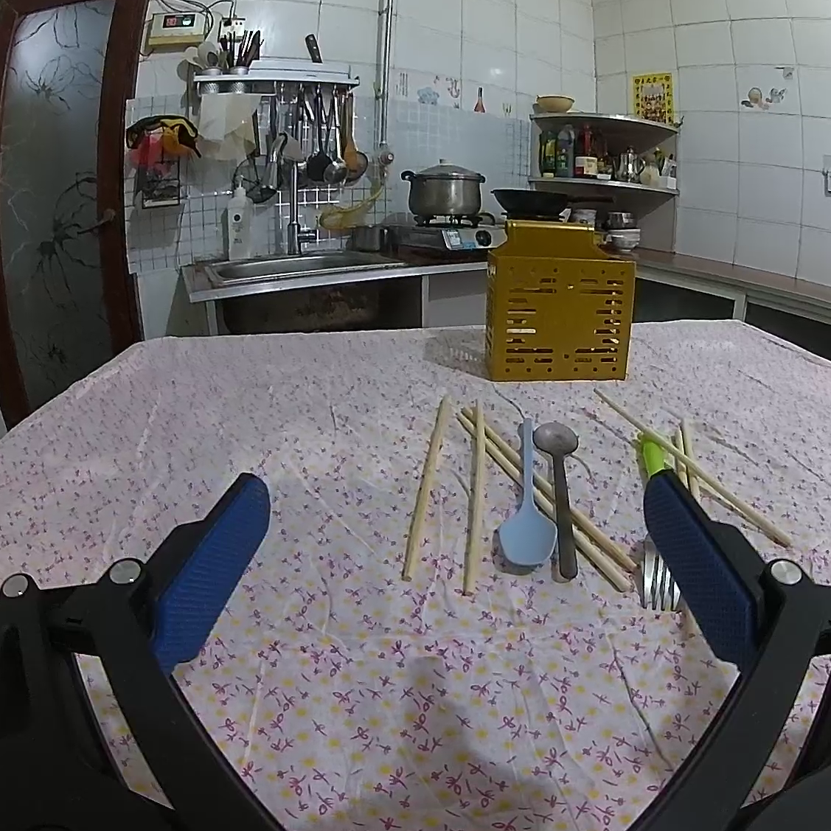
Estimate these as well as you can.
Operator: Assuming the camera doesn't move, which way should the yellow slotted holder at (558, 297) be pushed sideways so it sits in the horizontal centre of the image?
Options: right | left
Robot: left
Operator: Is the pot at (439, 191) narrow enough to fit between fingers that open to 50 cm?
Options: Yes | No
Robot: Yes
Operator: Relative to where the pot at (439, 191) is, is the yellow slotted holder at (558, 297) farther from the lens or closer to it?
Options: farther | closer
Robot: closer
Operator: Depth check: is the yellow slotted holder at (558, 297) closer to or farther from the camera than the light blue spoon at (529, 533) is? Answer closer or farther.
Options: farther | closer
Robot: farther
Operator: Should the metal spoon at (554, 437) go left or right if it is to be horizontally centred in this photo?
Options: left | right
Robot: left
